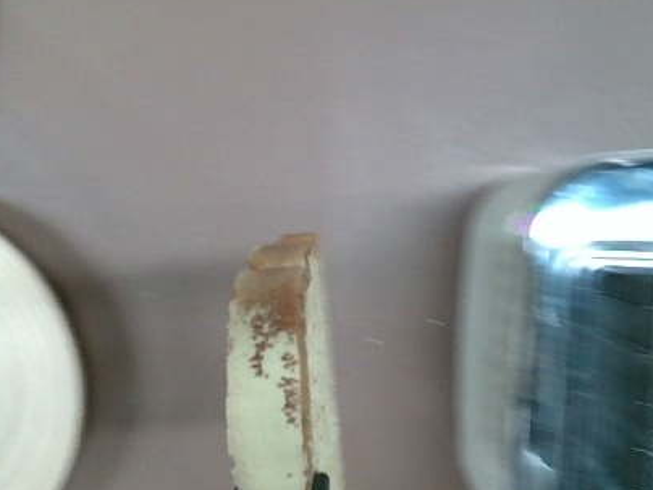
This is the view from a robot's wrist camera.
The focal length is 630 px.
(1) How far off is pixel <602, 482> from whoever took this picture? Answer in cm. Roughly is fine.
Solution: 34 cm, roughly.
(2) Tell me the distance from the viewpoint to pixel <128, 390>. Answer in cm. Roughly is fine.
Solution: Somewhere near 50 cm.
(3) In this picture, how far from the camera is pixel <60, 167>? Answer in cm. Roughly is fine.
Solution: I'd say 50 cm.
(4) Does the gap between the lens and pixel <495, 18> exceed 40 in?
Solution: no
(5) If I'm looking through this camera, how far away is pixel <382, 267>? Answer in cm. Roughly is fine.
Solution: Approximately 48 cm.
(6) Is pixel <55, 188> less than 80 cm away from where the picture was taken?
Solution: yes
